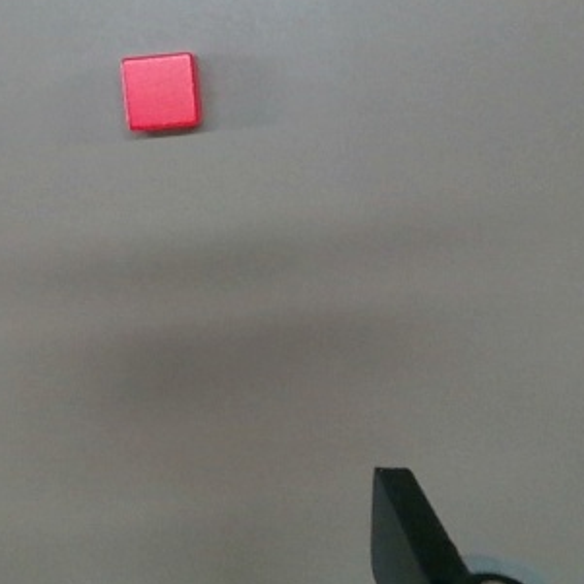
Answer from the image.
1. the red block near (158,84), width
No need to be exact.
About 5 cm, judging by the image.
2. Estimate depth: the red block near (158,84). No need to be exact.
The camera is 50 cm from the red block near (158,84).
